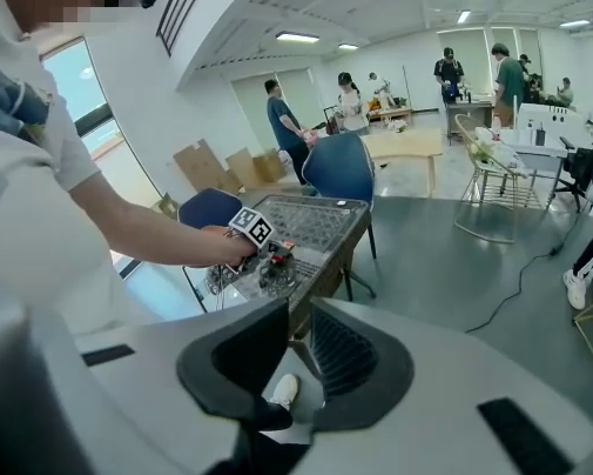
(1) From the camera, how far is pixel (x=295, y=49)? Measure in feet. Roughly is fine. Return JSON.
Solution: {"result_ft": 11}
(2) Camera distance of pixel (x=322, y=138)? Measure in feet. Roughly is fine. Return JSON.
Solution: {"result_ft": 3}
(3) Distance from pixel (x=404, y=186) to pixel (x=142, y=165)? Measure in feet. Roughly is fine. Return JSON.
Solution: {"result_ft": 14}
